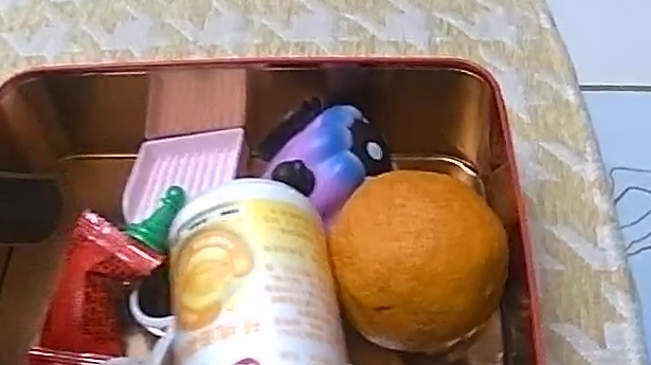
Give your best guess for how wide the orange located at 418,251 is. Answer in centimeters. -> approx. 4.9 cm
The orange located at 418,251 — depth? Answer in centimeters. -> approx. 20.7 cm
